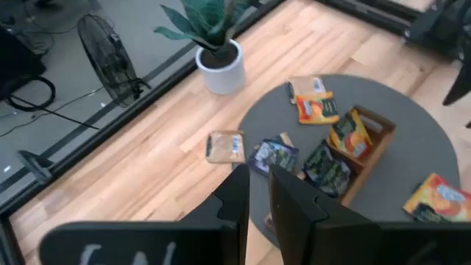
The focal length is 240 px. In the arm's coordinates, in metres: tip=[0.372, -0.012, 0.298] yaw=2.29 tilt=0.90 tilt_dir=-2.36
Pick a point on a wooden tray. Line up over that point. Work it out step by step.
Wooden tray: pixel (380, 127)
Spot straight below the gripper: (261, 248)
Gap right in the image: about 0.202 m
Gap up in the image: about 0.170 m
Image right, in the arm's axes = (cos(yaw), sin(yaw)) = (cos(2.29), sin(2.29)) = (-0.659, 0.752)
Image up, in the arm's axes = (-sin(yaw), cos(yaw)) = (-0.752, -0.659)
Move = gap right * image right + gap up * image up = 0.202 * (-0.659, 0.752) + 0.170 * (-0.752, -0.659) = (-0.261, 0.040) m
Target = tip + move = (0.372, -0.012) + (-0.261, 0.040) = (0.111, 0.028) m
Distance to move = sqrt((-0.261)^2 + 0.040^2) = 0.264 m
Lined up to begin with (within 0.02 m)? 0.264 >= 0.02, so no
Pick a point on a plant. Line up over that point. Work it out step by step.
Plant: pixel (213, 15)
Spot straight below the gripper: (261, 248)
Gap right in the image: about -0.061 m
Gap up in the image: about 0.340 m
Image right, in the arm's axes = (cos(yaw), sin(yaw)) = (cos(2.29), sin(2.29)) = (-0.659, 0.752)
Image up, in the arm's axes = (-sin(yaw), cos(yaw)) = (-0.752, -0.659)
Move = gap right * image right + gap up * image up = -0.061 * (-0.659, 0.752) + 0.340 * (-0.752, -0.659) = (-0.215, -0.270) m
Target = tip + move = (0.372, -0.012) + (-0.215, -0.270) = (0.157, -0.282) m
Distance to move = sqrt((-0.215)^2 + (-0.270)^2) = 0.345 m
Lined up to begin with (within 0.02 m)? 0.345 >= 0.02, so no
